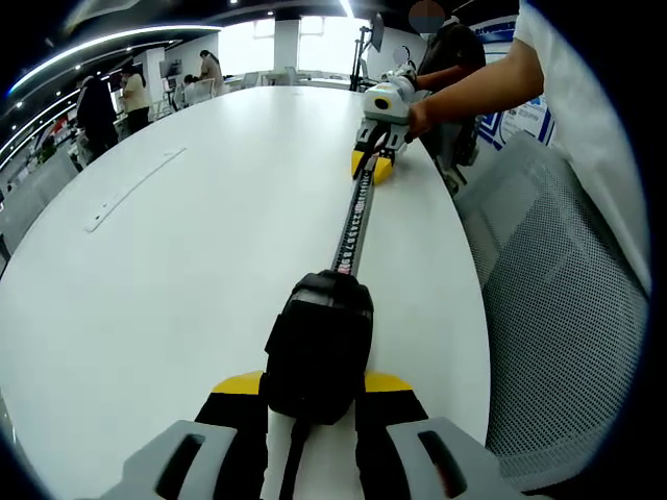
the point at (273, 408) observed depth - 96 millimeters.
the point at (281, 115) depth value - 582 millimeters.
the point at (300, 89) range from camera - 1149 millimeters.
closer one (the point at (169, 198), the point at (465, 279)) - The point at (465, 279).
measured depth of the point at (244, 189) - 287 millimeters.
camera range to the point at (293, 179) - 311 millimeters.
